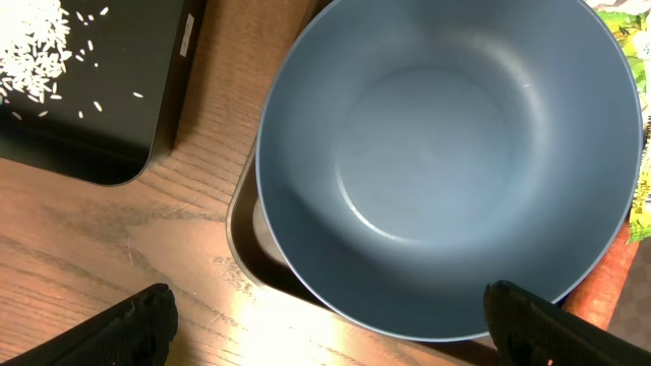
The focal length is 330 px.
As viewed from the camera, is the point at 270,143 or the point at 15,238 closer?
the point at 270,143

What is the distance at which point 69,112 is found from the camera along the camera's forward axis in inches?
8.27

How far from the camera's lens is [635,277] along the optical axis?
0.224 m

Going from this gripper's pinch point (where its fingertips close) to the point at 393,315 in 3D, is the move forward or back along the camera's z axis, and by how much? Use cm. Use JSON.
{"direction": "forward", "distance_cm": 9.6}

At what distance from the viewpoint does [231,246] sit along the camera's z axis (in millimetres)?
213

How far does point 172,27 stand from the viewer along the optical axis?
202mm

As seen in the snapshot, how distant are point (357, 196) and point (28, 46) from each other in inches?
8.89

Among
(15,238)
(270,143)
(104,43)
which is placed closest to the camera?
(270,143)

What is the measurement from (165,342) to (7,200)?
0.215 meters

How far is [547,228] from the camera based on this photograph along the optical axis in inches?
7.89

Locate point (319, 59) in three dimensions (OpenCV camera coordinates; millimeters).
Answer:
(-4, -67, 177)

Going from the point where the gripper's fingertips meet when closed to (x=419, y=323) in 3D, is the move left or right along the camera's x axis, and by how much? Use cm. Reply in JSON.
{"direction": "right", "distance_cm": 5.4}

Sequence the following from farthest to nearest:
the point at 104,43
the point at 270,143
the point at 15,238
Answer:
the point at 15,238 > the point at 104,43 > the point at 270,143

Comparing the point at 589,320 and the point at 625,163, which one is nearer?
the point at 625,163

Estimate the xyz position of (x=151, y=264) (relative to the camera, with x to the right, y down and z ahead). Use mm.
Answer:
(-125, 57, 231)

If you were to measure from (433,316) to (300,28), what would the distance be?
0.630ft

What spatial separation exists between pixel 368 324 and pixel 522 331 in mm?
117

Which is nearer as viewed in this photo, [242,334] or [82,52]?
[82,52]

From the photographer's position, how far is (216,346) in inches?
9.56

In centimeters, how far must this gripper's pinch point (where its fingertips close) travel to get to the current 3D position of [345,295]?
9.9

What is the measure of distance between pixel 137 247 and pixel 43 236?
6.5 centimetres

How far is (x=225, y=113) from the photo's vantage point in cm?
21.3

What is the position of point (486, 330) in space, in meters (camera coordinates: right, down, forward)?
(0.089, 0.083, 0.184)

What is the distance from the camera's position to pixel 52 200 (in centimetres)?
22.2

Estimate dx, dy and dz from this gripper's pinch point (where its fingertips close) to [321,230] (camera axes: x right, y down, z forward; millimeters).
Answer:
(-3, -5, 113)

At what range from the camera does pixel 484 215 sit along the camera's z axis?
8.64 inches

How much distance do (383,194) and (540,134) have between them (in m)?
0.104
